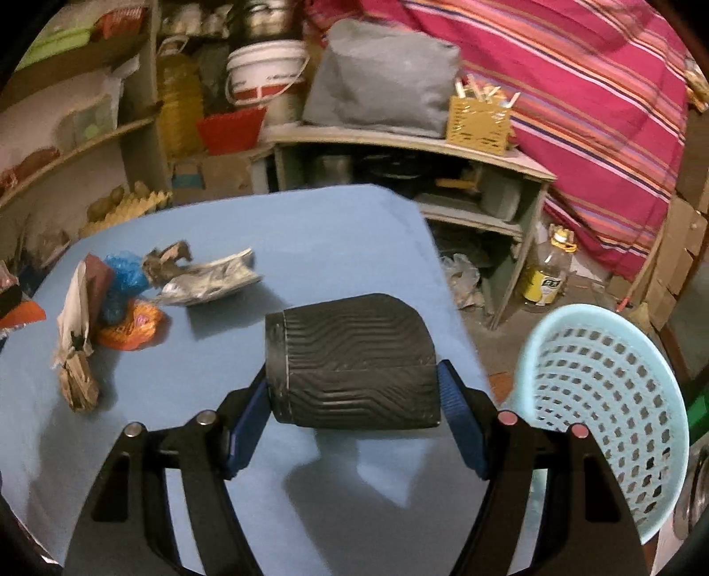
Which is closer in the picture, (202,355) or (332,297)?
(202,355)

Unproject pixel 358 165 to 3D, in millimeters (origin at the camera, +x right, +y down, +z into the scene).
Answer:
(8, -376, 760)

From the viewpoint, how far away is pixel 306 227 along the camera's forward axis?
0.337 m

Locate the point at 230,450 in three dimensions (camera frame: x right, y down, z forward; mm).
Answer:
(-35, 45, 61)

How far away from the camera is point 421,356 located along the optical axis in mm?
113

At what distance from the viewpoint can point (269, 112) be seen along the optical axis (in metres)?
0.743

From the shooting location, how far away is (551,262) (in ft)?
2.607

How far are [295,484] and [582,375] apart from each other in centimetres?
33.2

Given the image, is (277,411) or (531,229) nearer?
(277,411)

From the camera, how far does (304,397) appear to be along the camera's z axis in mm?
100

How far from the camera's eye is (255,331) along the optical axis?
0.209 meters

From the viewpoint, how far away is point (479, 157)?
534 mm

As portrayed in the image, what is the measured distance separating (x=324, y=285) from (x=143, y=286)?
0.214 metres

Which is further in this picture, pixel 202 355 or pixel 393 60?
pixel 393 60

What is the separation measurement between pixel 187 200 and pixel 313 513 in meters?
0.860

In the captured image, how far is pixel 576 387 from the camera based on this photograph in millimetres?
246

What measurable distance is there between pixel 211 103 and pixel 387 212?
0.940m

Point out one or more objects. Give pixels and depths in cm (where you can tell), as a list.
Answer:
- blue plastic bag [122, 274]: 22.3 cm
- table [310, 230]: 33.1 cm
- silver wrapper [213, 279]: 23.9 cm
- low shelf [399, 142]: 57.2 cm
- brown paper scrap [80, 381]
- light blue perforated basket [607, 398]
